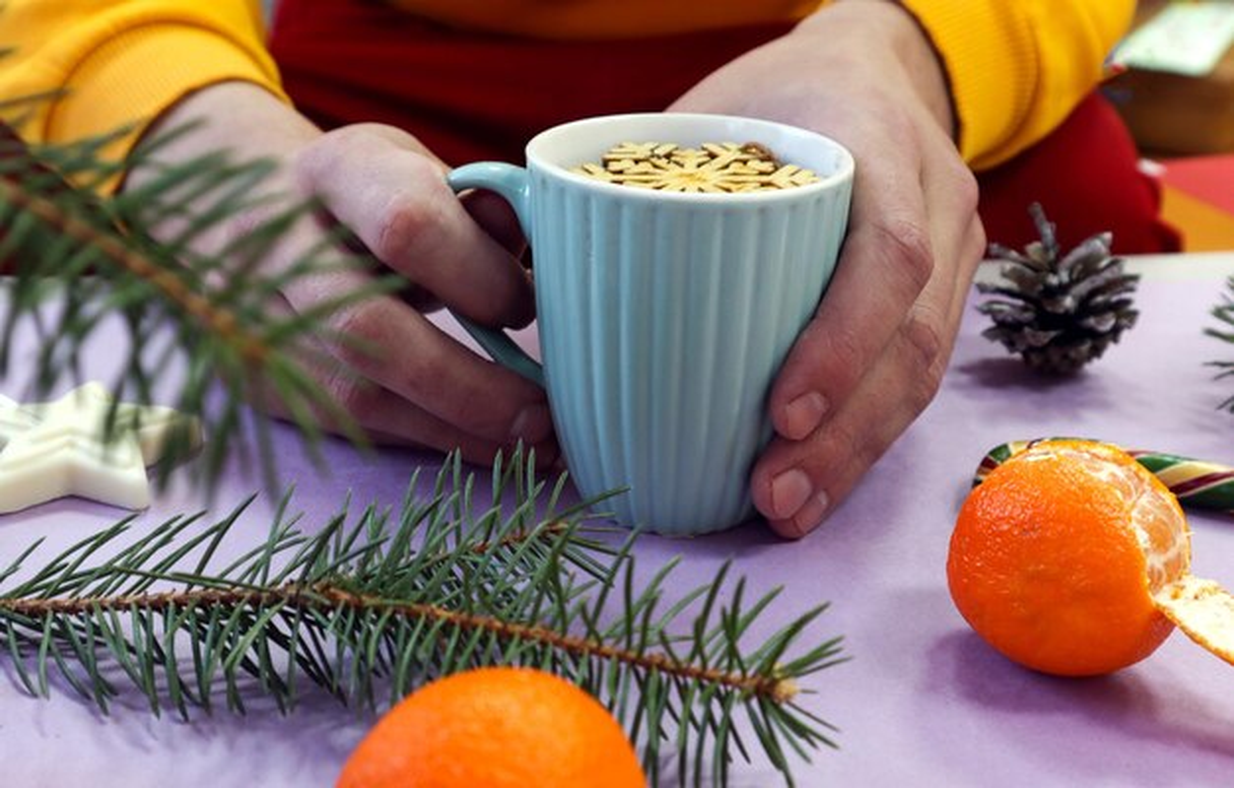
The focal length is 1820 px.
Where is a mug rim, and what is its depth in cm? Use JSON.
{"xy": [690, 196], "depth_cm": 46.0}
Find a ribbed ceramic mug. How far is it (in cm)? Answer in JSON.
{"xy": [667, 308], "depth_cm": 47.4}
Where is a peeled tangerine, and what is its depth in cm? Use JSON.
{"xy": [1081, 562], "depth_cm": 43.8}
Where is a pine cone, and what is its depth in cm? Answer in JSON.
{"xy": [1059, 300], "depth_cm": 62.9}
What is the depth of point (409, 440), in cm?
55.6
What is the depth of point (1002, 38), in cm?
72.1
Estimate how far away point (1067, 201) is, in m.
0.828
